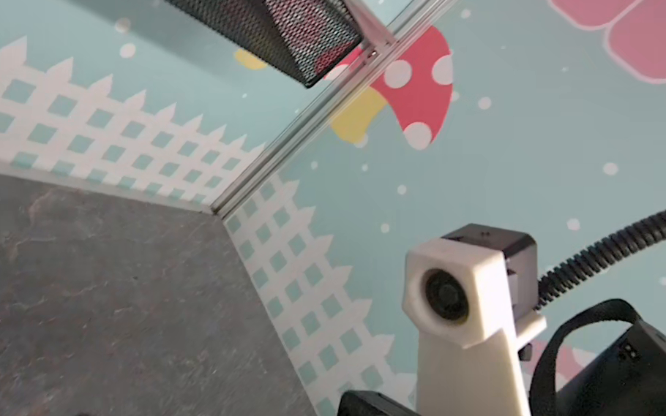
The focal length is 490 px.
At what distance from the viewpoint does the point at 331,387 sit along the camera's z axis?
0.849 meters

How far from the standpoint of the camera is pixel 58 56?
0.520m

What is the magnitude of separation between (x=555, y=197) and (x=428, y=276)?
594mm

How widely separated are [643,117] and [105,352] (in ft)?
2.349

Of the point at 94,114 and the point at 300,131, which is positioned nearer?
the point at 94,114

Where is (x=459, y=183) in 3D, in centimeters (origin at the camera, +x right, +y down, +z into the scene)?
(18.3, -3.9, 79.7)

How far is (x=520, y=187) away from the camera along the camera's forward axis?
758mm

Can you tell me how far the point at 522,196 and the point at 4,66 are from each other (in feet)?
2.284

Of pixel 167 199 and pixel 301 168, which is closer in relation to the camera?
pixel 167 199

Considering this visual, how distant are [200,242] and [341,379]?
1.027ft

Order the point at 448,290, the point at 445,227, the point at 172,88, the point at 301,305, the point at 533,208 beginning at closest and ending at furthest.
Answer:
the point at 448,290
the point at 172,88
the point at 533,208
the point at 445,227
the point at 301,305

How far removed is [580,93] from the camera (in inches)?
29.07

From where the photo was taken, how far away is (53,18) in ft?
1.580

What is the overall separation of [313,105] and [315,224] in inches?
7.94

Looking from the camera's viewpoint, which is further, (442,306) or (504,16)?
(504,16)

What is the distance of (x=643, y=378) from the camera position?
24.1 cm

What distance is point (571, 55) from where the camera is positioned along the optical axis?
0.748 m

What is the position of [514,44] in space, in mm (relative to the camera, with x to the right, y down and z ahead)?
(262, -233, 782)

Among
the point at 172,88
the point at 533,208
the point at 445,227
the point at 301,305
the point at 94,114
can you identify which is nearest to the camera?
the point at 94,114

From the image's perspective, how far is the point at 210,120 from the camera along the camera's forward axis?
770 millimetres

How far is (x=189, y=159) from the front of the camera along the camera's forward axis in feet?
2.666

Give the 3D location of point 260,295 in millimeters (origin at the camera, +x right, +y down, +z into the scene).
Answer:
(-142, 151, 930)

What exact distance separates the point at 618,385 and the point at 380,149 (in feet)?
2.086
